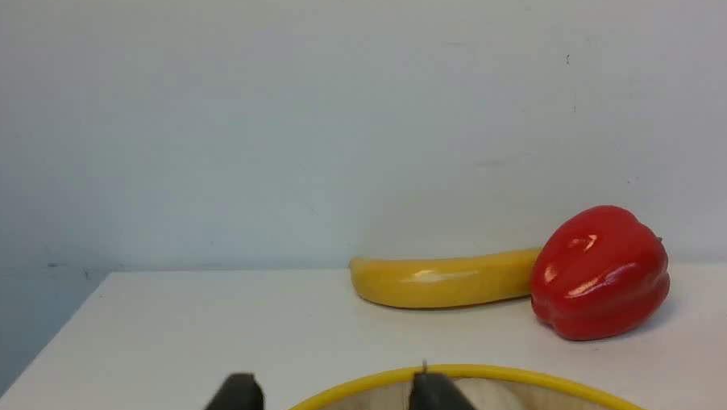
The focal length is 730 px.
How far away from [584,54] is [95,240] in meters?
0.41

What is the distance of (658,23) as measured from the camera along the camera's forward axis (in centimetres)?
50.6

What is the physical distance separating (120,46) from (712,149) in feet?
1.43

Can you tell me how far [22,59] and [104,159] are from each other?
0.311 ft

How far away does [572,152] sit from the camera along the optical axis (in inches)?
21.42

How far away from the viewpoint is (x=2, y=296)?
2.119ft

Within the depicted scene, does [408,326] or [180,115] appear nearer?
[408,326]

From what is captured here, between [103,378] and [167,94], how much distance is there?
22.1 centimetres

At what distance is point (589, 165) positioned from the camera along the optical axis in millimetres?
547

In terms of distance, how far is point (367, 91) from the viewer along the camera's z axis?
53.9 centimetres

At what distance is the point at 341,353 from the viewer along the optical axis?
46.5cm

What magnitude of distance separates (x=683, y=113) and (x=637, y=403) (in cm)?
22.4

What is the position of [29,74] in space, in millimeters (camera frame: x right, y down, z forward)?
(-258, -101, 558)

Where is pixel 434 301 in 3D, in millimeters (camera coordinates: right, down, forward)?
(49, 67, 504)

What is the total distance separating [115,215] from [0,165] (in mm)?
102

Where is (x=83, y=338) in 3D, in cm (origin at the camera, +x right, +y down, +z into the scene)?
(-19.8, 9.4, 50.3)

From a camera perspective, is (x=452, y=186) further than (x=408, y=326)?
Yes

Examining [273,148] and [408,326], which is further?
[273,148]

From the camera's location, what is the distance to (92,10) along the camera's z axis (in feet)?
1.75

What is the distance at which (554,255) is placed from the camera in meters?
0.47

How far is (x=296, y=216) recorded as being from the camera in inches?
23.04
